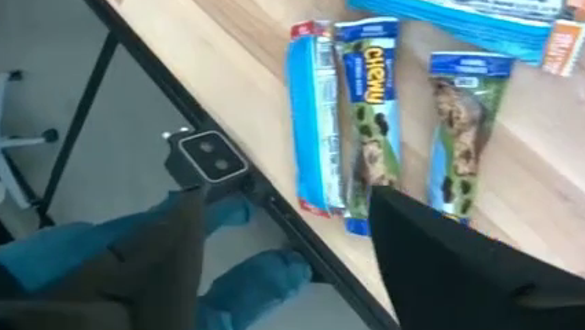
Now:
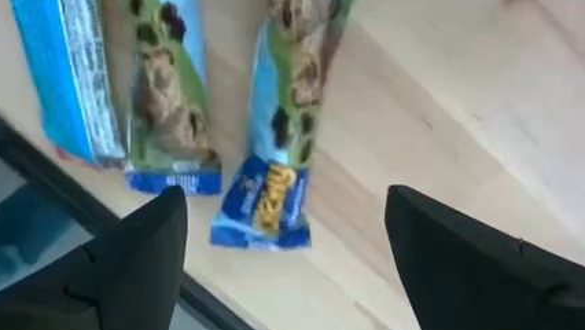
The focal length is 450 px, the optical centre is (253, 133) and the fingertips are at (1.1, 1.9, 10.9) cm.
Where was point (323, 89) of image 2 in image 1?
[478, 167]
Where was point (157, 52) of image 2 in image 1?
[370, 141]
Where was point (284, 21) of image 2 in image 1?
[450, 123]
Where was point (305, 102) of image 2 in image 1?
[464, 173]
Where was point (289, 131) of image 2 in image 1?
[452, 191]
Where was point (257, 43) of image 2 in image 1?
[433, 137]
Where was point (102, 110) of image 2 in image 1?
[334, 176]
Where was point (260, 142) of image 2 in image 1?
[434, 199]
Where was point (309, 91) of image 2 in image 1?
[467, 166]
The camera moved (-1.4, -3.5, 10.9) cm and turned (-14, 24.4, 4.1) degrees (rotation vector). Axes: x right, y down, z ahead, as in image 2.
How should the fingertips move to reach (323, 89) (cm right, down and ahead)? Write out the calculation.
In image 1: (478, 167)
Lens distortion: small
Without the rotation = (478, 167) rotated by (14, -24.4, -4.1) degrees = (269, 49)
Parallax in x = 269 - 323 = -54 px
Pixels from centre = 269 - 253 = 16 px
Depth = (focal length * move right - pixels from centre * move ahead) / parallax = (450 * (-1.4) - 16 * 10.9) / (-54) = (-630 - 174.4) / (-54) = -804.4 / (-54) = 14.9 cm
Right of the camera = (x - centre x) * depth / focal length = (323 - 253) * 14.9 / 450 = 2.3 cm
Down from the camera = (y - centre y) * depth / focal length = (89 - 133) * 14.9 / 450 = -1.5 cm
Offset = (right, down, depth) - fingertips = (2.3, -1.5, 14.9) - (1.1, 1.9, 10.9) = (1.2, -3.4, 4.0) cm
Would closing now pinch that exact spot? no
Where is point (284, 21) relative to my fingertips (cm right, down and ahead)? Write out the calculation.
In image 1: (450, 123)
Lens distortion: small
Without the rotation = (450, 123) rotated by (14, -24.4, -4.1) degrees = (245, 7)
Parallax in x = 245 - 284 = -39 px
Pixels from centre = 245 - 253 = -8 px
Depth = (focal length * move right - pixels from centre * move ahead) / parallax = (450 * (-1.4) - (-8) * 10.9) / (-39) = (-630 - (-87.2)) / (-39) = -542.8 / (-39) = 13.9 cm
Right of the camera = (x - centre x) * depth / focal length = (284 - 253) * 13.9 / 450 = 1.0 cm
Down from the camera = (y - centre y) * depth / focal length = (21 - 133) * 13.9 / 450 = -3.5 cm
Offset = (right, down, depth) - fingertips = (1.0, -3.5, 13.9) - (1.1, 1.9, 10.9) = (-0.1, -5.4, 3.0) cm
Would closing now pinch that exact spot? no
